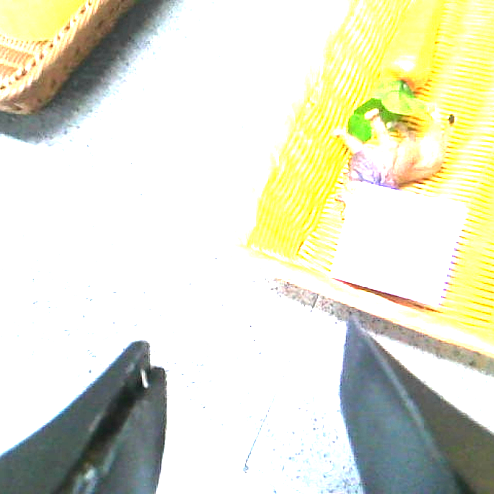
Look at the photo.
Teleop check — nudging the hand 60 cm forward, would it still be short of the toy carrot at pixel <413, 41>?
No.
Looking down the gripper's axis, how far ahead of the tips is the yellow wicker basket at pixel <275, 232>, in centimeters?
22.3 cm.
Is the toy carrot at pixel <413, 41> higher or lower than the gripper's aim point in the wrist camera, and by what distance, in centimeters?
Up: 7.2 cm.
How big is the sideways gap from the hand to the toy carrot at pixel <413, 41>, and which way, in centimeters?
Right: 13.5 cm.
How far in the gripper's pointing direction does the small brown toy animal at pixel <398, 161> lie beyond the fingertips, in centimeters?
26.4 cm.
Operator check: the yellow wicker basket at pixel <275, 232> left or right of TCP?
Right.
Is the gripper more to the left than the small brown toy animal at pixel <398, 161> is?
Yes.
